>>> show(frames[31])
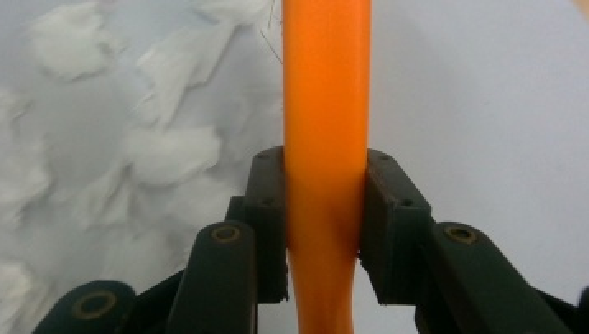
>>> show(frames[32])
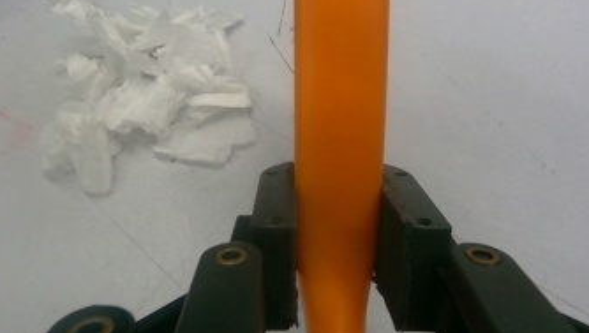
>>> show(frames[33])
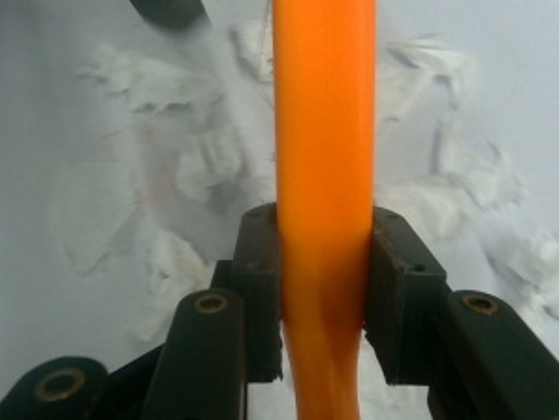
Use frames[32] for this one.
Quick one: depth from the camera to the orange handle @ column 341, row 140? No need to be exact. approximately 86 millimeters
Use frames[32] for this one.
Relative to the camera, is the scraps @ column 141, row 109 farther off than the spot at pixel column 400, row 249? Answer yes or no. yes
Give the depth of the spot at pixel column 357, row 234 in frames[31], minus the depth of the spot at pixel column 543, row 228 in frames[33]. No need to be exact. -133 millimeters
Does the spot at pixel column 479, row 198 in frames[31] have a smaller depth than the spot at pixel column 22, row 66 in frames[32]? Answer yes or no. yes
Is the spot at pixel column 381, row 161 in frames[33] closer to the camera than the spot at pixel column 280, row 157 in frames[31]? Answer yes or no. no
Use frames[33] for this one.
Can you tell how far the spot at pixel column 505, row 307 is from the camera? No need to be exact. approximately 70 millimeters
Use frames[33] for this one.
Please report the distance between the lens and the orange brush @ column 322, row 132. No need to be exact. approximately 84 millimeters
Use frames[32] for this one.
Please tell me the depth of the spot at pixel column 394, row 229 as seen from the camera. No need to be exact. approximately 81 millimeters
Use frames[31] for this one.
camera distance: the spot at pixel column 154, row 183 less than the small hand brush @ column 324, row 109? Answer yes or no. no
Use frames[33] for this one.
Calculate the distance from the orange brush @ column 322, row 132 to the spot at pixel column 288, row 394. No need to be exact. approximately 140 millimeters
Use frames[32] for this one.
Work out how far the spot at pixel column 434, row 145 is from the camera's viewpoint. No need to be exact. approximately 194 millimeters
